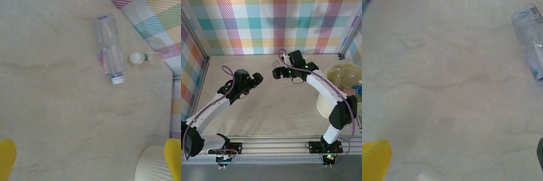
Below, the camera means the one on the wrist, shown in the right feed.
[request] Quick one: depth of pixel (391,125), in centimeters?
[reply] 39.2 cm.
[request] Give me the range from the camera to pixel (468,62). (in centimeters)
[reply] 35.8 cm.
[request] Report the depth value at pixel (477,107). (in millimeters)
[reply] 322 mm.
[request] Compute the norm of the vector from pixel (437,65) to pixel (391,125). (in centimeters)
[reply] 19.6 cm.
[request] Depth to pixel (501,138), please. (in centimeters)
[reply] 28.9 cm.
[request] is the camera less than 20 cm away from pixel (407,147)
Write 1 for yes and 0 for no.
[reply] 0
